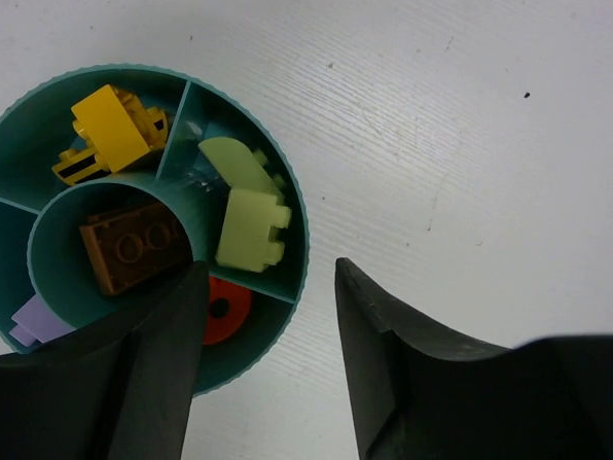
Prompt: To start with the leftmost of the two items in the image, which should the arm pick up, the brown brick at (135,246) or the purple brick at (32,321)?
Response: the purple brick

Prompt: If this picture were rotated 180 degrees, would the brown brick at (135,246) end up to the right or left of the purple brick at (32,321)?
Response: left

Prompt: When a scanner sweeps this picture from top to bottom, does it reach the purple brick at (32,321) earlier than the brown brick at (135,246)?
Response: no

